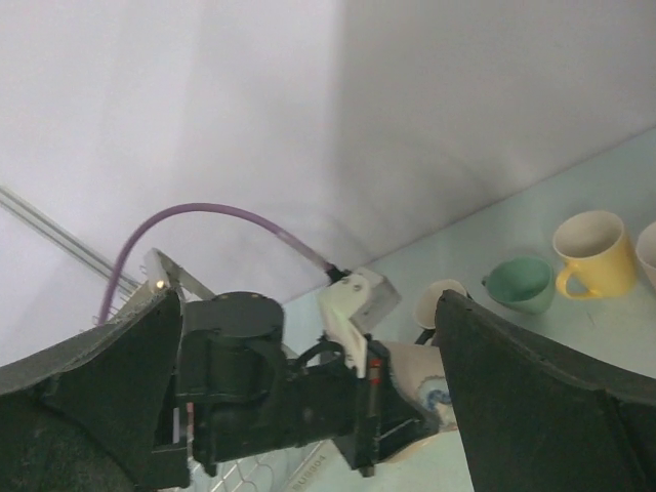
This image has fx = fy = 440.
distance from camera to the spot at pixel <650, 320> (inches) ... 21.8
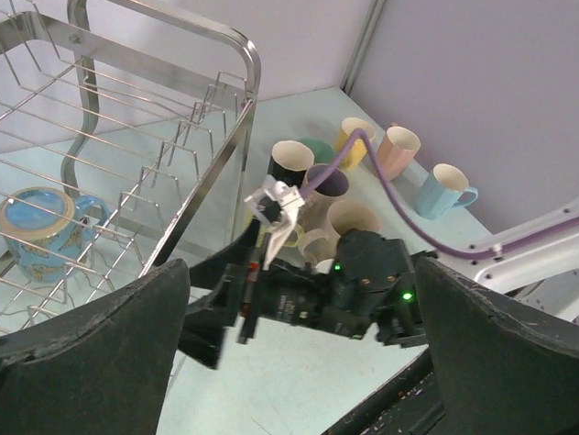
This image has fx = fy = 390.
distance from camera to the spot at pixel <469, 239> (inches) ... 34.6
